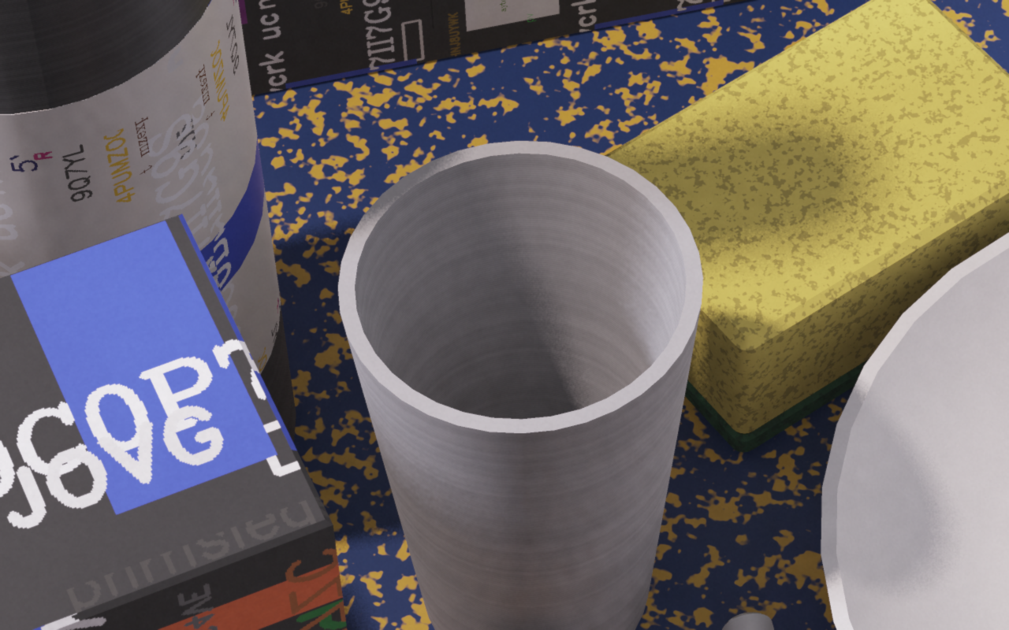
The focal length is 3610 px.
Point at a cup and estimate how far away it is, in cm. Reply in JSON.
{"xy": [525, 335], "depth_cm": 71.0}
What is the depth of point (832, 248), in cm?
73.5
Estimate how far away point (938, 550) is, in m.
0.723
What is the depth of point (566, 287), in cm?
69.7
